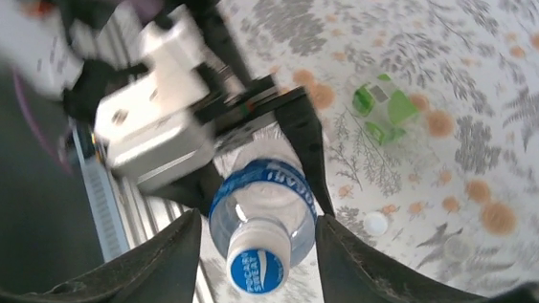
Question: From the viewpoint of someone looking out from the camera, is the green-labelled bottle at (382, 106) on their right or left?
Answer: Right.

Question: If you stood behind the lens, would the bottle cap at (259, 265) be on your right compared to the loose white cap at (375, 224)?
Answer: No.

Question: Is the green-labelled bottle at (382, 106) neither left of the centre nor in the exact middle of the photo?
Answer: Yes.

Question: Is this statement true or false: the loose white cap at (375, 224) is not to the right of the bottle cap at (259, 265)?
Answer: False.

